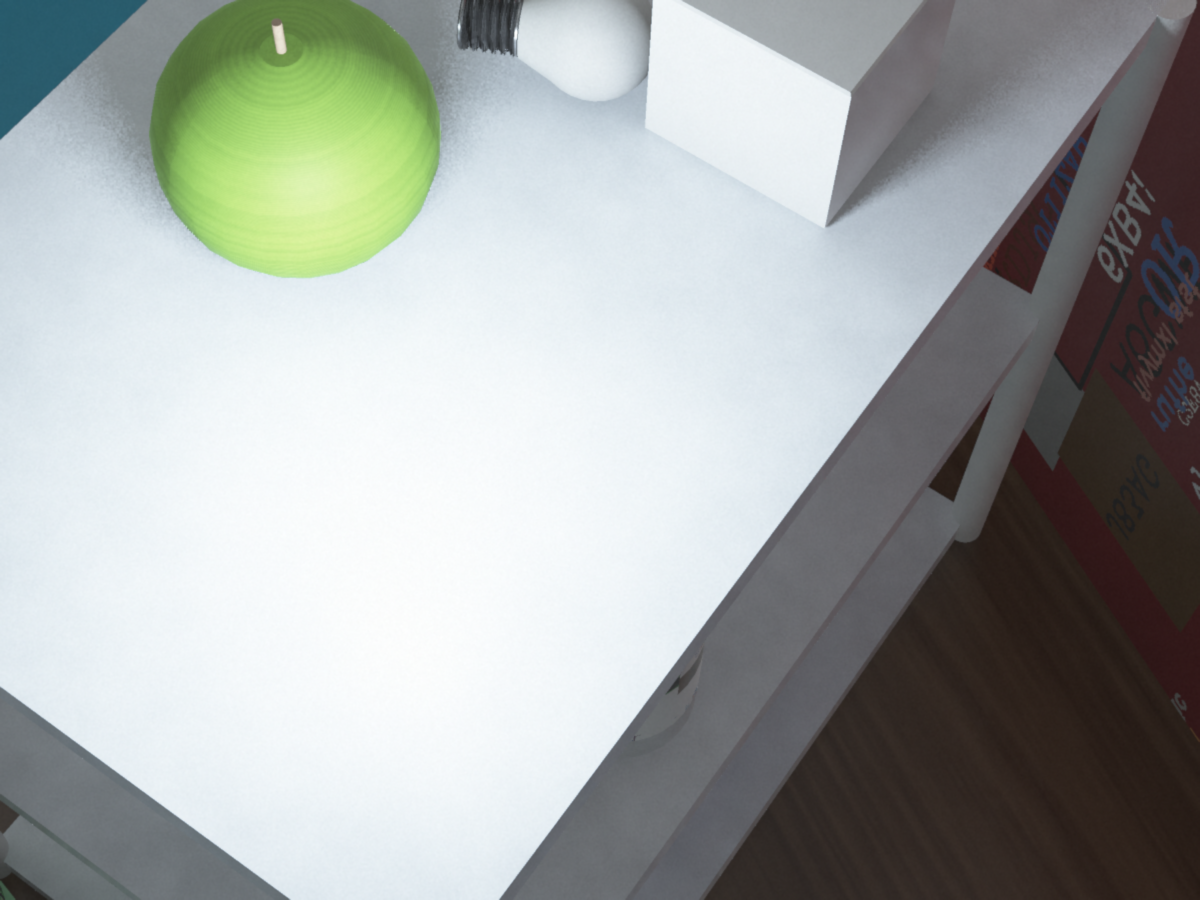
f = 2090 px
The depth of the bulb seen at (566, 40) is 56.1 centimeters.
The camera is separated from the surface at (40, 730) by 67.2 centimeters.
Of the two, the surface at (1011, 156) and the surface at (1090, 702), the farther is the surface at (1090, 702).
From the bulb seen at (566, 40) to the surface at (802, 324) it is 9.9 centimeters.
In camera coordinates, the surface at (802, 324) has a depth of 55.4 centimeters.
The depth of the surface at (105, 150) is 57.6 centimeters.
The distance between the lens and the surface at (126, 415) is 53.7 centimeters.
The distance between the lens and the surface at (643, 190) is 57.3 centimeters.
